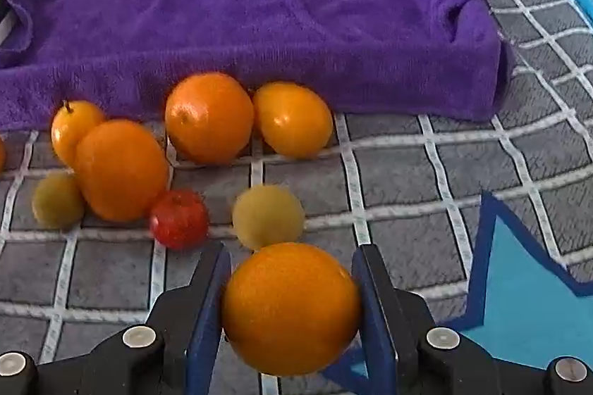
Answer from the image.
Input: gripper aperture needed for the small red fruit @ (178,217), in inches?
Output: Just about 0.9 inches.
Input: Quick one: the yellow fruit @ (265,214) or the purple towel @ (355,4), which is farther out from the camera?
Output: The purple towel, by depth.
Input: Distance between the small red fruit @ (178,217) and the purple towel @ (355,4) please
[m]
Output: Somewhere around 0.189 meters.
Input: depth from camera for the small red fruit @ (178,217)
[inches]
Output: 6.4 inches.
